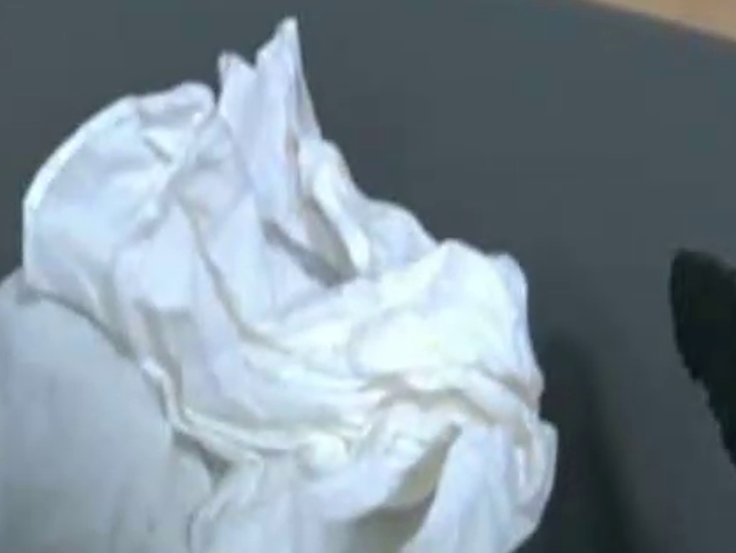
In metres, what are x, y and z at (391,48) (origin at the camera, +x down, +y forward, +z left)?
(-0.034, 0.172, -0.004)

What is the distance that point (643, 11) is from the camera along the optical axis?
192mm

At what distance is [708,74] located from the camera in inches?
7.22

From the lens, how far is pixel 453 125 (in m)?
0.163

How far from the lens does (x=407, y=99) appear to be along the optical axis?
165 mm

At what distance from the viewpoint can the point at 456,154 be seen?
0.523ft

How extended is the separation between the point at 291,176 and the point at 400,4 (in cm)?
6.5

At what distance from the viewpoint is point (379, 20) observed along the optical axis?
177mm

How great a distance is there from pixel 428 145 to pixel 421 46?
22mm

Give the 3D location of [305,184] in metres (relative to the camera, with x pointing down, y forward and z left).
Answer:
(-0.010, 0.126, 0.010)

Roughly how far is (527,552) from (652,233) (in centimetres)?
5.7

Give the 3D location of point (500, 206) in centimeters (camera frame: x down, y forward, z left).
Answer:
(-0.9, 15.4, -2.3)

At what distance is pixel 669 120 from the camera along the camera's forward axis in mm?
174

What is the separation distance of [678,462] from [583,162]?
4.9 centimetres

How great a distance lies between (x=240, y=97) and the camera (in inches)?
5.04

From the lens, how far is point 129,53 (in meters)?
0.160

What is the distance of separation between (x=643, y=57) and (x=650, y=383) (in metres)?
0.065
